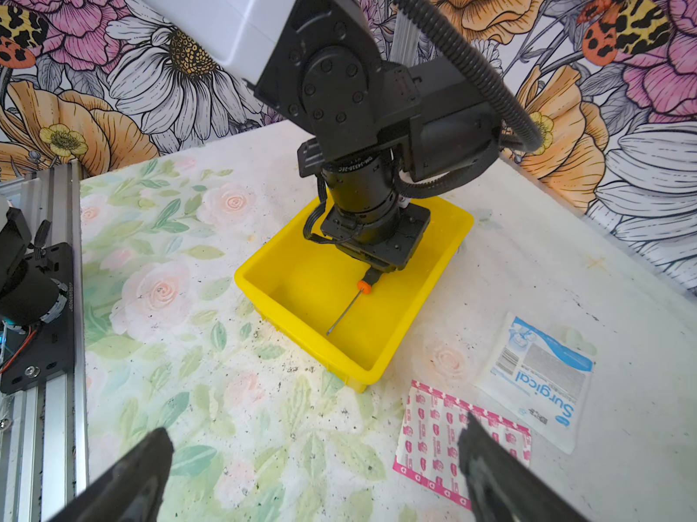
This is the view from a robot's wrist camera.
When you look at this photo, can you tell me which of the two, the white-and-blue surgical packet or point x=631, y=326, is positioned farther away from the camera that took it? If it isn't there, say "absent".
point x=631, y=326
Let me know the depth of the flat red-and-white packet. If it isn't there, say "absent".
about 0.304 metres
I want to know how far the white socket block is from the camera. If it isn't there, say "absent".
absent
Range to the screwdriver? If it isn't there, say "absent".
about 0.375 metres
